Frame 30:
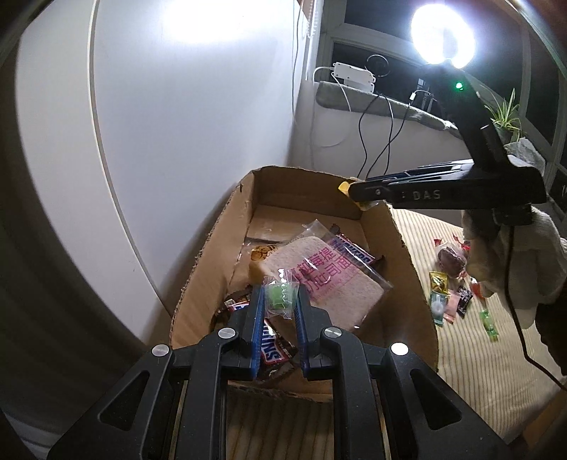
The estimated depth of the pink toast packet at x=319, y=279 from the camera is 0.175 m.
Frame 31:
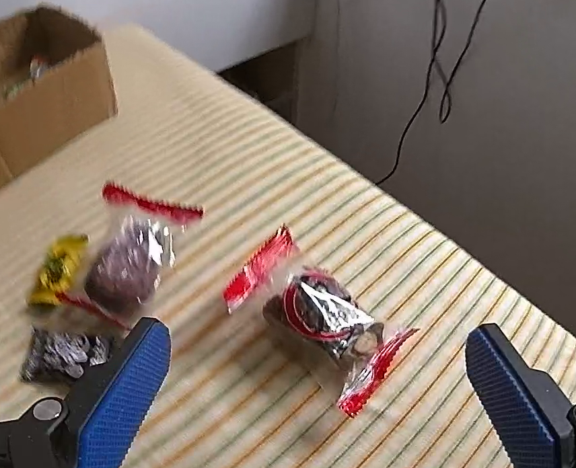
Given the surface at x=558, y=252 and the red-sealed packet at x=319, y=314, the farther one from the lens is the surface at x=558, y=252.
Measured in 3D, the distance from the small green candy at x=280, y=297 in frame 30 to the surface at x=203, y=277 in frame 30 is 0.070 m.
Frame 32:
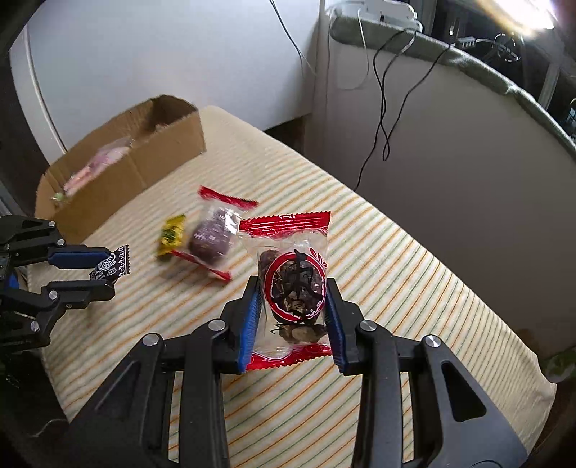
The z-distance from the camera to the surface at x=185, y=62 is 0.290 m.
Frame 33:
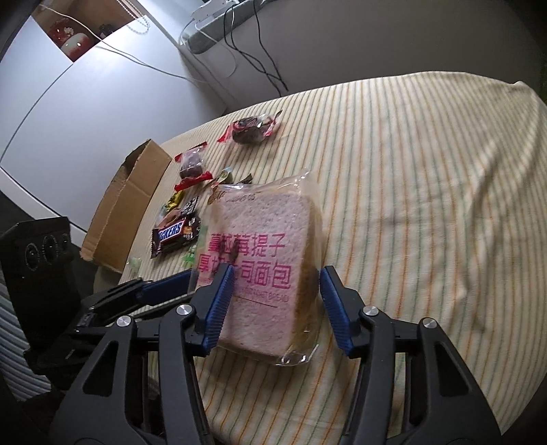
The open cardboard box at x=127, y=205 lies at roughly 0.291 m from the camera.
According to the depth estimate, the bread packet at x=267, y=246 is 0.113 m from the camera.
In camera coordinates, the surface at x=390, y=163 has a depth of 0.150 m.
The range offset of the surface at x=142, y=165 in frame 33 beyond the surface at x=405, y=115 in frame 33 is 0.155 m.
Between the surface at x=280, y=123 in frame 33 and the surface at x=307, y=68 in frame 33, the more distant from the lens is the surface at x=307, y=68 in frame 33.
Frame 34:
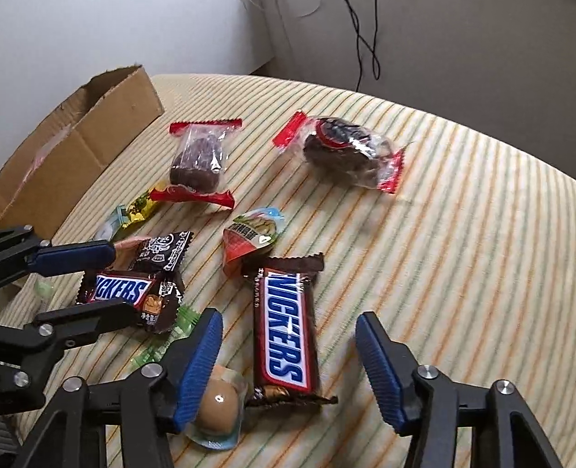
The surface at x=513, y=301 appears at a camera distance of 0.110 m.
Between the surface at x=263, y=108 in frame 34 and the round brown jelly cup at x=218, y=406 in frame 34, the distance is 0.228 m.
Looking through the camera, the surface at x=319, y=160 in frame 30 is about 0.658 m away.
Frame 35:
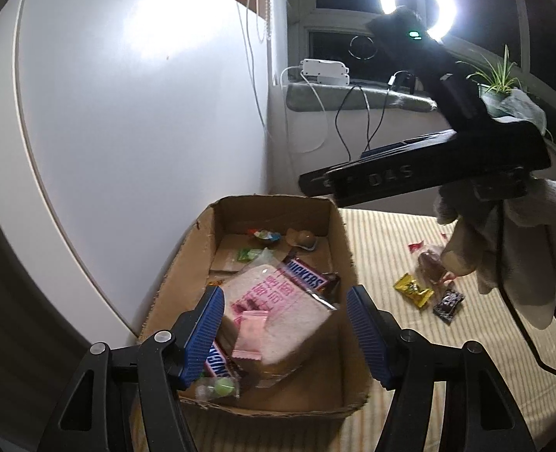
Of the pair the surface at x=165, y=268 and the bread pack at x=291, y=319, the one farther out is the surface at x=165, y=268.
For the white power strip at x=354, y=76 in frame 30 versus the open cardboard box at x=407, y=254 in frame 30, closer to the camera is the open cardboard box.
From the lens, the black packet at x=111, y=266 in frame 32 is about 0.117 m away.
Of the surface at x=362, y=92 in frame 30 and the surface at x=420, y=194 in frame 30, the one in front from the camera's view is the surface at x=420, y=194 in frame 30.
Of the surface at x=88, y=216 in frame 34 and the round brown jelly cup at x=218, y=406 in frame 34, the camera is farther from the surface at x=88, y=216 in frame 34.
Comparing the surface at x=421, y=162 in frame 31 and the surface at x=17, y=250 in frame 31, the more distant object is the surface at x=421, y=162 in frame 31.
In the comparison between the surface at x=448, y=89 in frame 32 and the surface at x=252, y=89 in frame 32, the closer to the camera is the surface at x=448, y=89 in frame 32.
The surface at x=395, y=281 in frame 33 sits 0.109 m from the camera.
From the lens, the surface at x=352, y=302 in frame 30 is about 0.160 m away.
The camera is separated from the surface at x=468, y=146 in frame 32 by 0.309 m.
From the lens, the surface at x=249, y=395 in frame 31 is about 0.176 m away.
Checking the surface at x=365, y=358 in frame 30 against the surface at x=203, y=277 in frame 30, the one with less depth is the surface at x=365, y=358 in frame 30.
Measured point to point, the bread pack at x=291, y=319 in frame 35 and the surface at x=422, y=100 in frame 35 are 0.654 m apart.
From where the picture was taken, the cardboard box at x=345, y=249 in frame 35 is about 0.241 m away.
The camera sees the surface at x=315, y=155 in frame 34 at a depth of 0.161 m.
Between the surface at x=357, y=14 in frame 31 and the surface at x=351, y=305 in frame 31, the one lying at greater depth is the surface at x=357, y=14 in frame 31.
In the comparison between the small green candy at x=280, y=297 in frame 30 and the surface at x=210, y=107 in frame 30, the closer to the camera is the small green candy at x=280, y=297 in frame 30.
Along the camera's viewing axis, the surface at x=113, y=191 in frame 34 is 0.215 m out.
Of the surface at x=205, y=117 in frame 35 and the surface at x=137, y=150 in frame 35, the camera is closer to the surface at x=137, y=150 in frame 35.
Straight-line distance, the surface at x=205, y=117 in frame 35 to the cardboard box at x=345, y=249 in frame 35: 0.249 m.
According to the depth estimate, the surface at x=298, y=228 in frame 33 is 0.109 m from the camera.
